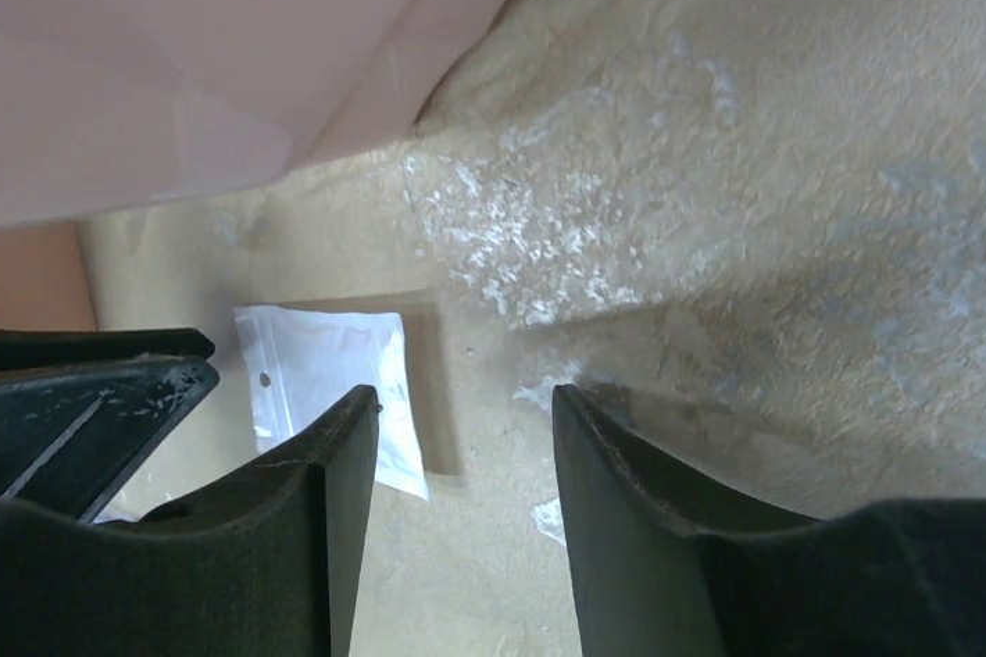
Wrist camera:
L/R offset to the bag seen at (322, 379) from the tips? Use a full sentence.
Answer: With respect to the gripper tips, the lateral displacement of the bag seen at (322, 379) is 51 mm left.
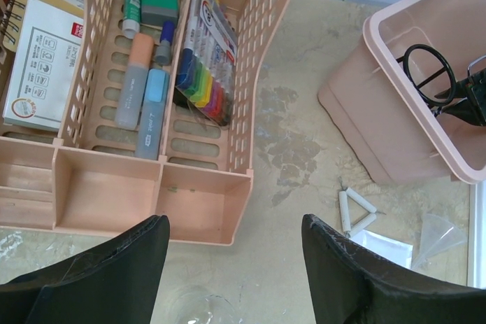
L/R offset to the peach organizer seen at (110, 189) from the tips? Use a full sentence.
Answer: With respect to the gripper tips, the lateral displacement of the peach organizer seen at (110, 189) is 129 mm left.
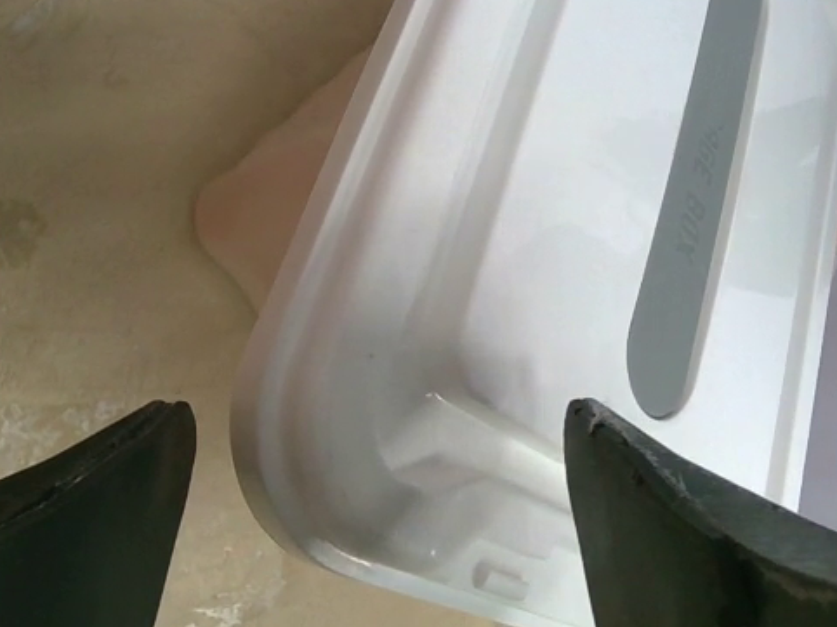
L/R offset to the lid seen at (572, 214) from the tips? Use a full sentence.
Answer: With respect to the gripper tips, the lateral displacement of the lid seen at (572, 214) is 45 mm right.
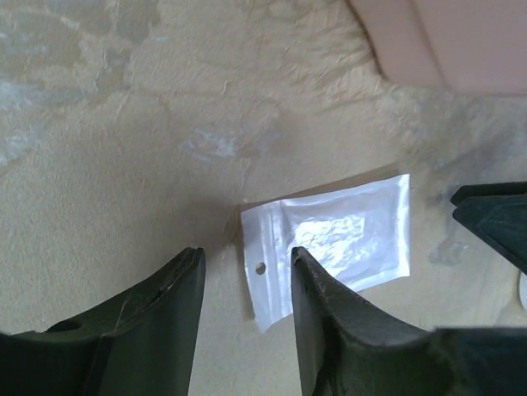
L/R offset to the bag seen at (334, 241) from the tips? Use a full sentence.
Answer: With respect to the gripper tips, the lateral displacement of the bag seen at (334, 241) is 43 mm right.
